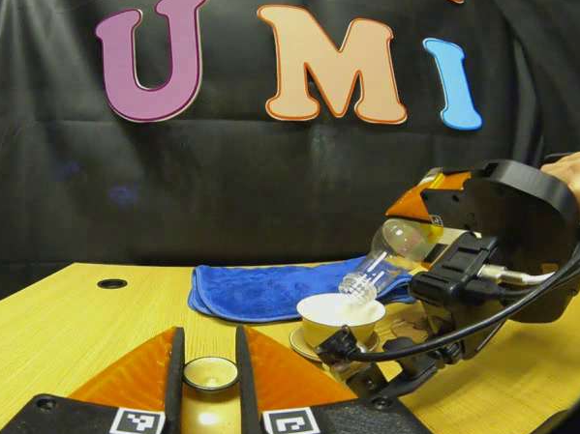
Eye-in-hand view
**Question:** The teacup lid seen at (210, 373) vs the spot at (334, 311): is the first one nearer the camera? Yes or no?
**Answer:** yes

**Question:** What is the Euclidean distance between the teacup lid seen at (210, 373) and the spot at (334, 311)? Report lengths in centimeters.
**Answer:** about 17.8 cm

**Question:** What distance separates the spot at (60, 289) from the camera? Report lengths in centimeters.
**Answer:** about 38.2 cm

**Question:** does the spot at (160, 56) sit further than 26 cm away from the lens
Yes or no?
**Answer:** yes

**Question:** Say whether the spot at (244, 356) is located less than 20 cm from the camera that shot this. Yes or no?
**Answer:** yes

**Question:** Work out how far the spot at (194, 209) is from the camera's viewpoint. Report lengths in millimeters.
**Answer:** about 605 mm

